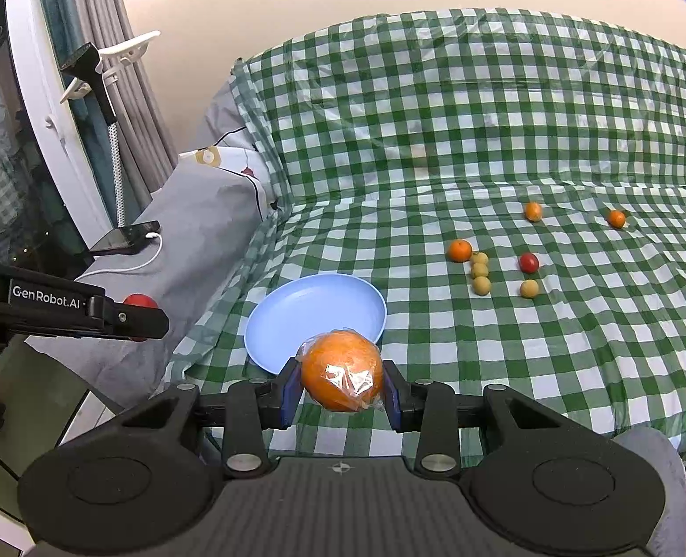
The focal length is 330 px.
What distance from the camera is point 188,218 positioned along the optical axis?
1.768 ft

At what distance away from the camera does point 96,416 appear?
0.897 metres

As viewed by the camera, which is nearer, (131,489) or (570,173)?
(131,489)

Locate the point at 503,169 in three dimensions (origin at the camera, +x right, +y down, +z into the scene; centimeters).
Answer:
(38.3, -26.3, 69.4)

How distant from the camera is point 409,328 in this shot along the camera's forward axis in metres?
0.428

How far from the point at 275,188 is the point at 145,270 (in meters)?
0.407

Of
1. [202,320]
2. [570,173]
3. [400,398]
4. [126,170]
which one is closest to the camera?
[400,398]

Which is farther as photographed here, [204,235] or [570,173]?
[570,173]

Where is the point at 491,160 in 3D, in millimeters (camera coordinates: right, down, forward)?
(351, -281, 691)

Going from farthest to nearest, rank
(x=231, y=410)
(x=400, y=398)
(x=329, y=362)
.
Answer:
1. (x=329, y=362)
2. (x=400, y=398)
3. (x=231, y=410)

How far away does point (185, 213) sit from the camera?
54.3 cm

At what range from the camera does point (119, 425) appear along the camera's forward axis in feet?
0.200

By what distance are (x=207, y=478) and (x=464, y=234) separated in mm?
585

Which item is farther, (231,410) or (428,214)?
(428,214)

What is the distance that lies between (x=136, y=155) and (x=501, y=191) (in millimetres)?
1032

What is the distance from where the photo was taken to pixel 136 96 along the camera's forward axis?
847 millimetres

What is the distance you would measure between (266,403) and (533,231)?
58.9 cm

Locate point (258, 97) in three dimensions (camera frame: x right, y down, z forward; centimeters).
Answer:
(-20.8, -45.1, 71.8)

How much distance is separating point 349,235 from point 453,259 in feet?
0.689

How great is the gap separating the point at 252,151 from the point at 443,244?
20.17 inches

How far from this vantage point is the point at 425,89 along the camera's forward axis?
64.5 centimetres

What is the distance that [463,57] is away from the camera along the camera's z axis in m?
0.591

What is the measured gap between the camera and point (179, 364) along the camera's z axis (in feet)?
1.245
